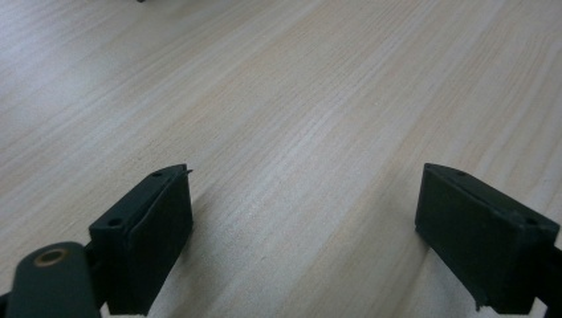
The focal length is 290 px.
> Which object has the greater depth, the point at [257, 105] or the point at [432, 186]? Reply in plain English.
Farther: the point at [257, 105]
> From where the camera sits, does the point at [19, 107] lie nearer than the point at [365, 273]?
nope
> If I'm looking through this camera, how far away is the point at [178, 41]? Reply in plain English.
Its depth is about 15.1 centimetres.
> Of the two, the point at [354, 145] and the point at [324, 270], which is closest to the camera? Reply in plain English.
The point at [324, 270] is in front.
